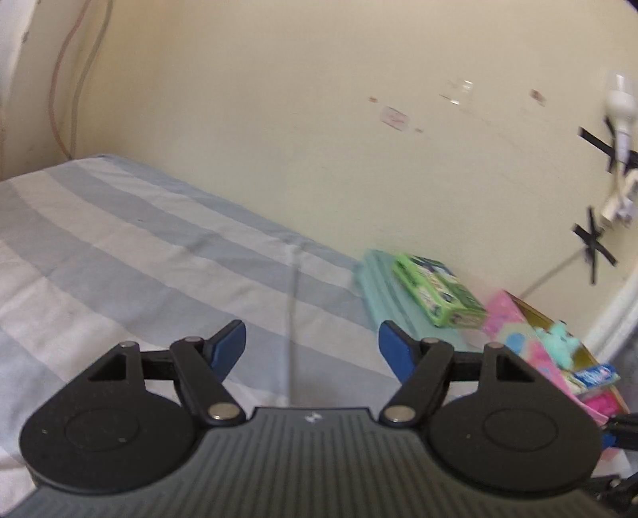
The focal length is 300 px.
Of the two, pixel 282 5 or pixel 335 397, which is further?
pixel 282 5

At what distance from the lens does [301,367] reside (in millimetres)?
217

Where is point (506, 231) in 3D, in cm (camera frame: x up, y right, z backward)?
(4.4, 33.3, -42.9)

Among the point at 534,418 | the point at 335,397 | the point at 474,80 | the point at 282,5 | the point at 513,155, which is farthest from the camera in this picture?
the point at 513,155

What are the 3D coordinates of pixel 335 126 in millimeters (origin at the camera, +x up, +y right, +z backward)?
(181, 33, -386)

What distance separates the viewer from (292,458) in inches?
1.87

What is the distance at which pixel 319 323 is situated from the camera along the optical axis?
10.77 inches

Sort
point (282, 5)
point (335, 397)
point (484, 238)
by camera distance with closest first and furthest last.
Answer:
point (335, 397), point (282, 5), point (484, 238)

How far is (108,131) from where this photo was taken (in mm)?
393

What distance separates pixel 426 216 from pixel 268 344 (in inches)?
12.76

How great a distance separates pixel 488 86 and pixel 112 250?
0.519 meters

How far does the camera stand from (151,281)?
0.721ft

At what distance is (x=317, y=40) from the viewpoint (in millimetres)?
331

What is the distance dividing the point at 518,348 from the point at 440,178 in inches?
10.91

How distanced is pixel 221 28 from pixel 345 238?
1.241 ft

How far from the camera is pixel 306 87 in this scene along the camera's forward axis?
0.363m

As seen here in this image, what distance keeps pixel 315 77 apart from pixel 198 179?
23.1 centimetres

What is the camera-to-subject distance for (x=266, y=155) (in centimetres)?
41.0

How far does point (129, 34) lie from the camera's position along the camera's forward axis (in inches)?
12.51

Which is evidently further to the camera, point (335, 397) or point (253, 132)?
point (253, 132)

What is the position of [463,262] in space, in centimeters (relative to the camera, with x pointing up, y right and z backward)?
(-0.9, 25.8, -46.0)

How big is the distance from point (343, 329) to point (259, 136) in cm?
28.8
